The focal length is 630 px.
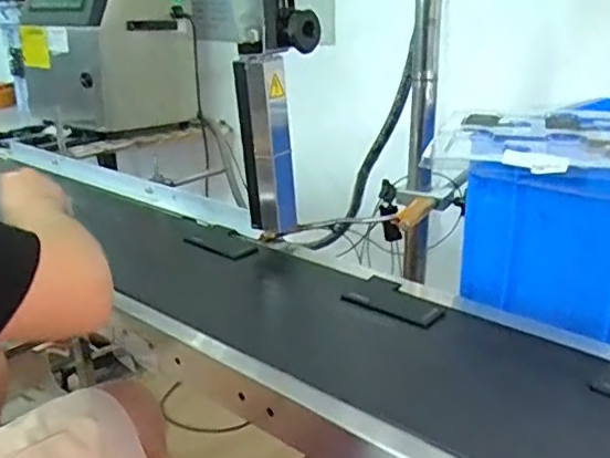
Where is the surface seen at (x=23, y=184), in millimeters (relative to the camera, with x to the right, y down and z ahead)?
(-350, -56, 785)

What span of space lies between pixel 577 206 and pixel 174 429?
1107 millimetres

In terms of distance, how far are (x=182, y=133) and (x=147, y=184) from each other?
92.9cm

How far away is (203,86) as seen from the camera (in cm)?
222.9

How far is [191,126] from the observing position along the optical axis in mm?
2007

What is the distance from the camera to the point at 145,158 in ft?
6.741

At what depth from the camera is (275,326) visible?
84.3cm

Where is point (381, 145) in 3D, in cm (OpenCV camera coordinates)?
(14.9, -16.2, 123.4)

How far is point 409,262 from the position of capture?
1078mm

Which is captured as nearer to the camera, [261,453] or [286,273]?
[286,273]

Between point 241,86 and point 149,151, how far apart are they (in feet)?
4.321

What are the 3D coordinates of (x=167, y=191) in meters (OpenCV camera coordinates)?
(-0.227, -0.061, 1.044)

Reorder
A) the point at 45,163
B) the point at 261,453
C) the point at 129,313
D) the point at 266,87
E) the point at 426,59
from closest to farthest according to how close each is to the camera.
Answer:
1. the point at 129,313
2. the point at 266,87
3. the point at 426,59
4. the point at 45,163
5. the point at 261,453

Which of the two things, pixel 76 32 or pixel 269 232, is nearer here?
pixel 269 232

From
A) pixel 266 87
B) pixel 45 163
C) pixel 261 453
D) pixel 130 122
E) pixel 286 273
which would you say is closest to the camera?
pixel 266 87

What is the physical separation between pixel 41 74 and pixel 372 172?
130.7cm

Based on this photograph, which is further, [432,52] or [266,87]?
[432,52]

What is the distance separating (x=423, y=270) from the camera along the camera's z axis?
1.094m

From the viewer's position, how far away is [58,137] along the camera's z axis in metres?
1.696

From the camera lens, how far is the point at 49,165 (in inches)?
48.24

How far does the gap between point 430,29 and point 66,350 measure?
1.359 metres

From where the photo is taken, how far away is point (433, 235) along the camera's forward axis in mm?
1125

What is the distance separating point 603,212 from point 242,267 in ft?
1.414
